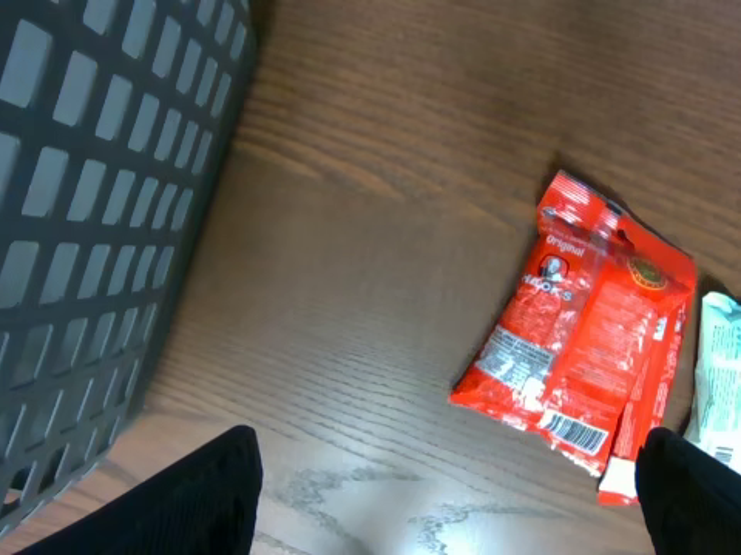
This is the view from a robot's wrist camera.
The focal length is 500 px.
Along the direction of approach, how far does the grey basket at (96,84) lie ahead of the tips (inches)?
Around 5.2 inches forward.
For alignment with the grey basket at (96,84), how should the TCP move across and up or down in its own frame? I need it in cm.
You'd move 13.3 centimetres to the left and 5.6 centimetres up.
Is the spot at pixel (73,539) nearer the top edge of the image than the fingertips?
No.
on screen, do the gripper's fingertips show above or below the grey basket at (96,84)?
The gripper's fingertips appear below the grey basket at (96,84) in the picture.
